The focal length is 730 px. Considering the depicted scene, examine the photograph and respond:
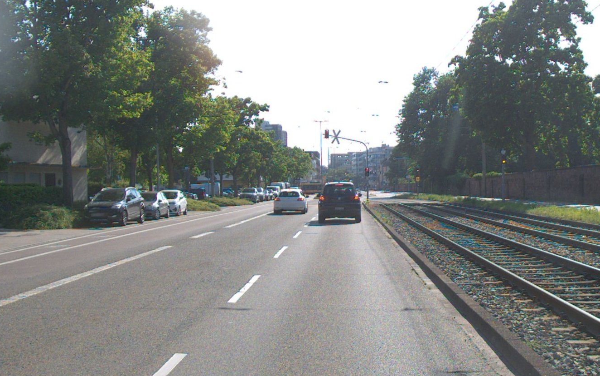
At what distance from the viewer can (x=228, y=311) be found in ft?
29.2

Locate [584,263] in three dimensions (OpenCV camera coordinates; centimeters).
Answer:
(496, 125, 1242)

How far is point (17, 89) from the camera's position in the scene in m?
32.1

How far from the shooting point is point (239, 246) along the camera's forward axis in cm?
1766

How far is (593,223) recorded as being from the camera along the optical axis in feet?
75.6

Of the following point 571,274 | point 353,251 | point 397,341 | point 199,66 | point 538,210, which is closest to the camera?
point 397,341

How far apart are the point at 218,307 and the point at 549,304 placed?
13.4ft

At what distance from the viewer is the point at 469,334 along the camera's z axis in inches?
287

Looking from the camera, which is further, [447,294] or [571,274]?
[571,274]

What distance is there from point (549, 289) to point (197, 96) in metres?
40.6

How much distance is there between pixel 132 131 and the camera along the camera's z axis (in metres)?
44.3

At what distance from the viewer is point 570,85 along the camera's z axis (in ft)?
175

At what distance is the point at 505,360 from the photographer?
621 cm

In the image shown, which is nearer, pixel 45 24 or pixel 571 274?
pixel 571 274

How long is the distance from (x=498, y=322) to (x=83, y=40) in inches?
1338

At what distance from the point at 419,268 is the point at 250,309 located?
495 centimetres

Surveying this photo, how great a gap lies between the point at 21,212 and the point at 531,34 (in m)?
37.1

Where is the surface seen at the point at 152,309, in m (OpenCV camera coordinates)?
(-1.79, 1.42, 9.10)

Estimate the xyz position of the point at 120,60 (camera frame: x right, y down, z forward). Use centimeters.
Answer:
(-880, -595, 3671)

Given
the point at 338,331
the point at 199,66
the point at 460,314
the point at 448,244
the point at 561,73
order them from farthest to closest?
the point at 561,73 > the point at 199,66 > the point at 448,244 > the point at 460,314 > the point at 338,331

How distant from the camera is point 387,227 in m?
24.8

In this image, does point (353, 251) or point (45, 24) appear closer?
point (353, 251)

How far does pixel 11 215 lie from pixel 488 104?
35182mm
